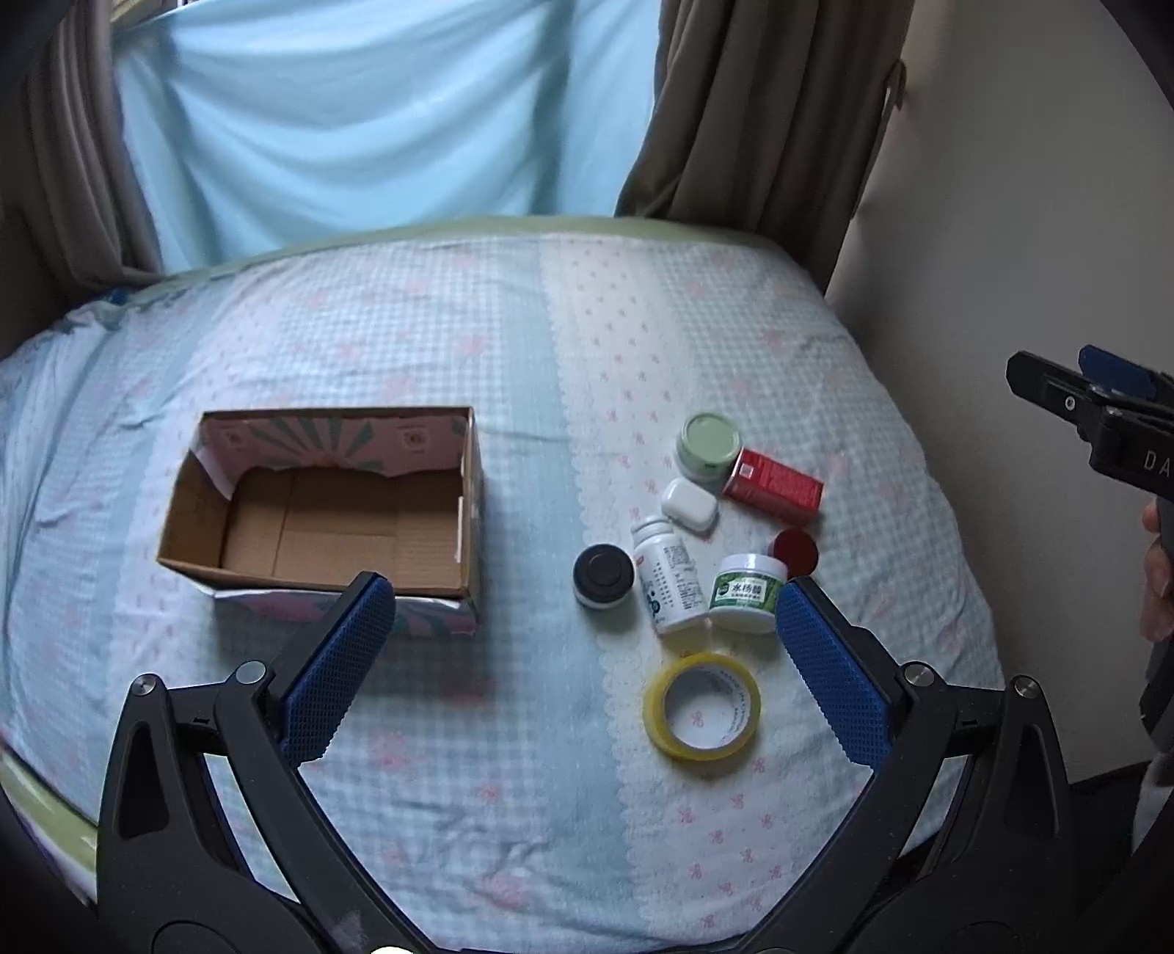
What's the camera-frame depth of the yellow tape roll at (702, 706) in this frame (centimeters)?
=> 35.0cm.
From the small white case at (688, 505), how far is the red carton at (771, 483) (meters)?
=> 0.092m.
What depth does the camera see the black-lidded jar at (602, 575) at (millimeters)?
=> 376mm.
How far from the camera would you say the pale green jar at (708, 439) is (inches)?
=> 18.6in.
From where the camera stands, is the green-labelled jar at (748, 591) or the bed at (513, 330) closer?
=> The green-labelled jar.
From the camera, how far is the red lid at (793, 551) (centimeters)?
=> 40.6cm.
